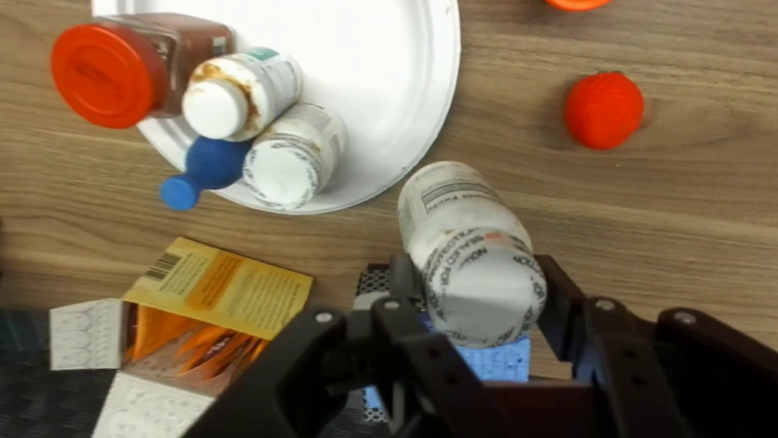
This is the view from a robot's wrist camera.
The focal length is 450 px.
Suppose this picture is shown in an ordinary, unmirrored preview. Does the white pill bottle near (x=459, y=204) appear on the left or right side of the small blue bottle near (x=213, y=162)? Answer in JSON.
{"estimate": "right"}
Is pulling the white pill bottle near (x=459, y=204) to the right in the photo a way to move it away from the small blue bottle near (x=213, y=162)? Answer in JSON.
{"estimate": "yes"}
